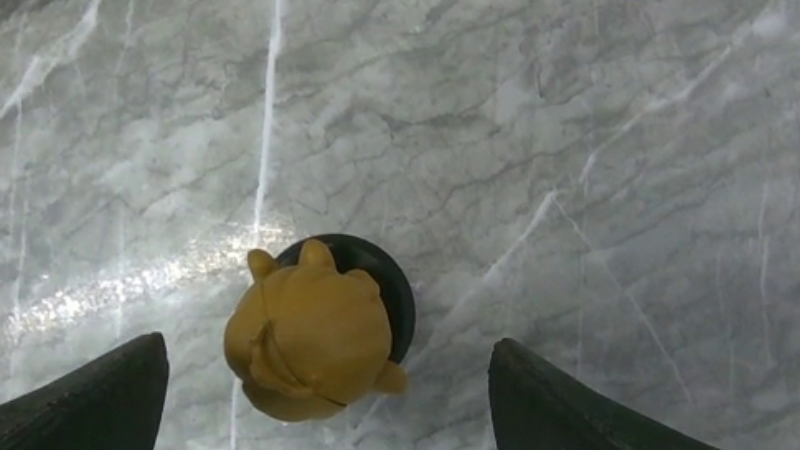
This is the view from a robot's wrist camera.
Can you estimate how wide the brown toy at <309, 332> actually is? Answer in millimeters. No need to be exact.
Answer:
around 39 millimetres
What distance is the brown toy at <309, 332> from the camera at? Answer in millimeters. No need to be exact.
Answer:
around 135 millimetres
